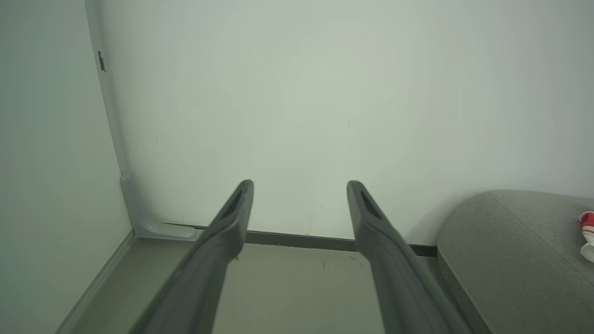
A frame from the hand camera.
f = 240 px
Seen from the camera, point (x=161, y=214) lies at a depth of 66.9cm.
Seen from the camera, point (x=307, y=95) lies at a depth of 50.9cm.
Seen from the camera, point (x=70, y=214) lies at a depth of 41.5cm.
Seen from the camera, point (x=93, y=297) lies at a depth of 50.1cm.
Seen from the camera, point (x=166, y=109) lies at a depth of 51.4cm.
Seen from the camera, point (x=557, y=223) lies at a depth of 44.9cm.
